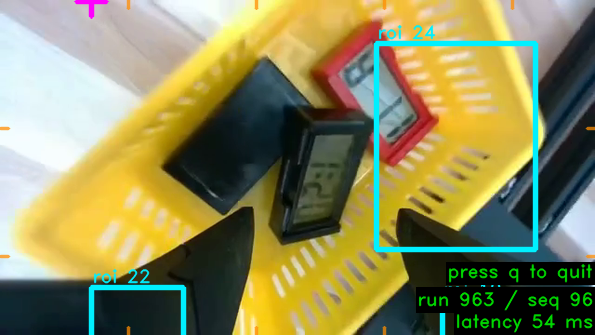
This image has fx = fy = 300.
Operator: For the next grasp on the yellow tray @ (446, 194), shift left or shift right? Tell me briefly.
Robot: Confirmed: right.
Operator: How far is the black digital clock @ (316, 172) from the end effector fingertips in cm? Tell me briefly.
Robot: That's about 2.7 cm.
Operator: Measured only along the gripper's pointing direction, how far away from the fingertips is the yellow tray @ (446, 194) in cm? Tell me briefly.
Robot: 3.2 cm.
